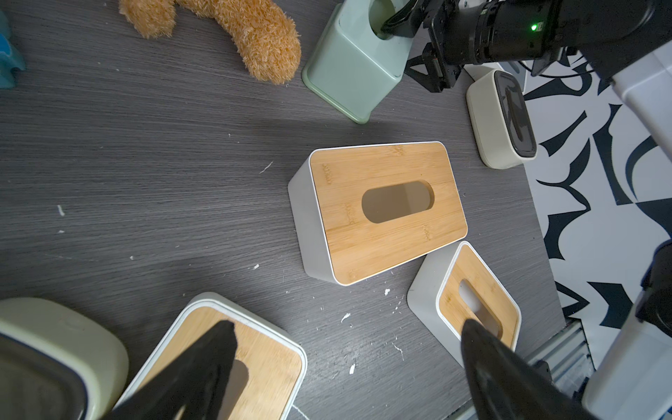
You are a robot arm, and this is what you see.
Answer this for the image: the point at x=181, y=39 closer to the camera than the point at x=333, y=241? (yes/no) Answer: no
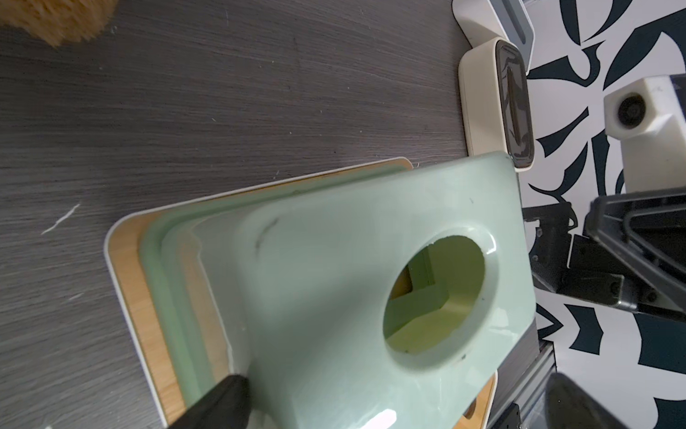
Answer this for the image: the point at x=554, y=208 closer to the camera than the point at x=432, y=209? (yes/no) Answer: no
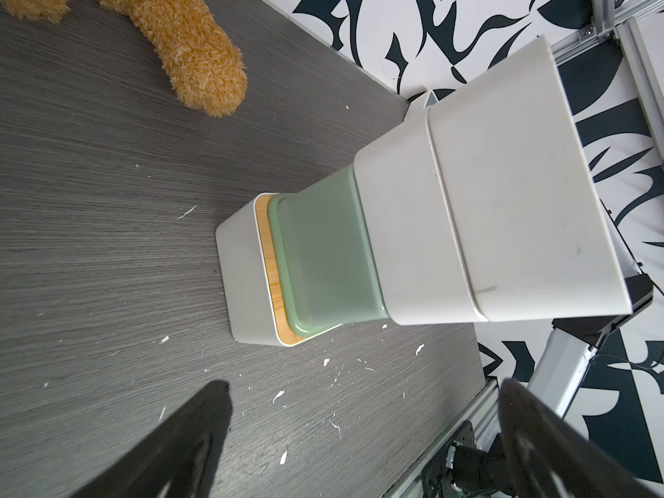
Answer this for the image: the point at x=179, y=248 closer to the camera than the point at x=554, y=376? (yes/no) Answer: yes
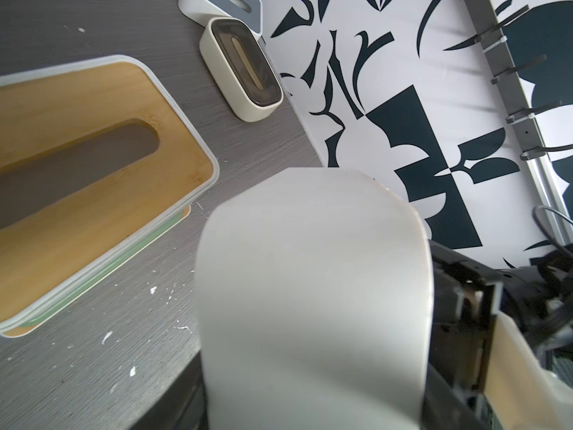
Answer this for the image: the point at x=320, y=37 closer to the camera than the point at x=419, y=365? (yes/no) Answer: no
